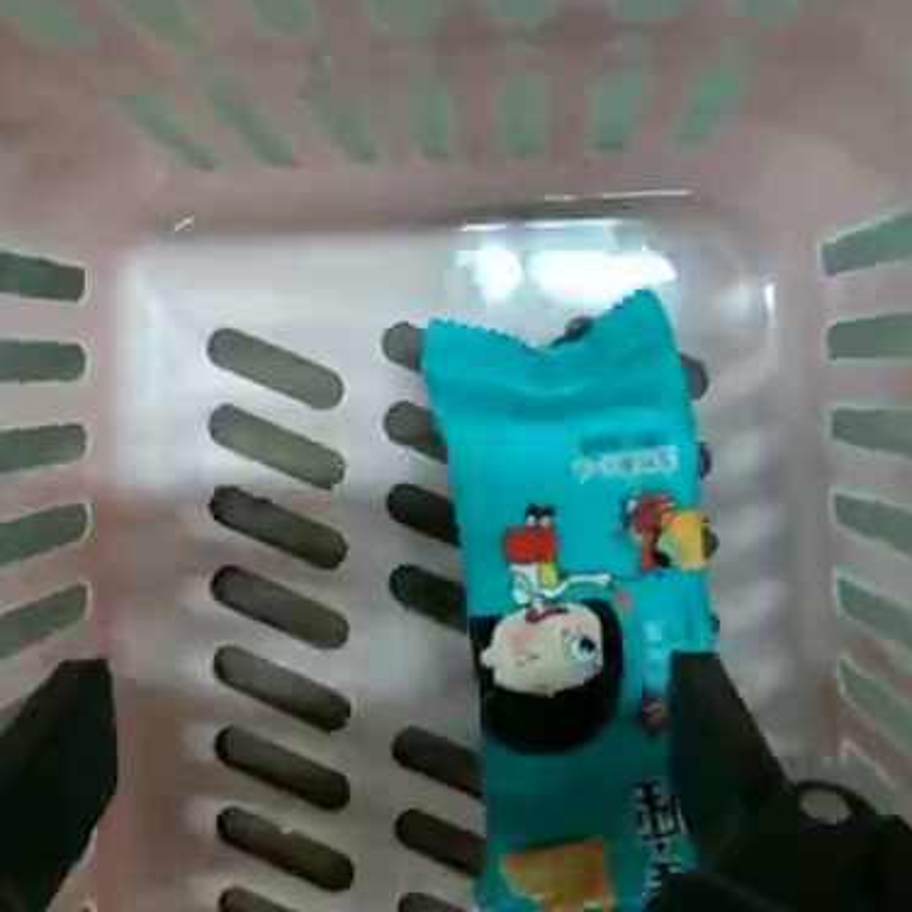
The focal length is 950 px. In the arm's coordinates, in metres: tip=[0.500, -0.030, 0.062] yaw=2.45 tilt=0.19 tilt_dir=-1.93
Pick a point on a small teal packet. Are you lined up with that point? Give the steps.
Small teal packet: pixel (580, 594)
Spot straight below the gripper: (430, 591)
Gap right in the picture ≈ 0.030 m
Gap up in the picture ≈ 0.007 m
Picture right, in the arm's axes = (cos(yaw), sin(yaw)) = (cos(2.45), sin(2.45)) = (-0.770, 0.638)
Picture up, in the arm's axes = (-sin(yaw), cos(yaw)) = (-0.638, -0.770)
Move = gap right × picture right + gap up × picture up = 0.030 × (-0.770, 0.638) + 0.007 × (-0.638, -0.770) = (-0.028, 0.014) m
Goal = tip + move = (0.500, -0.030) + (-0.028, 0.014) = (0.472, -0.016) m
Distance to move = √((-0.028)² + 0.014²) = 0.031 m
Lined up (within 0.02 m)? 0.031 ≥ 0.02, so no
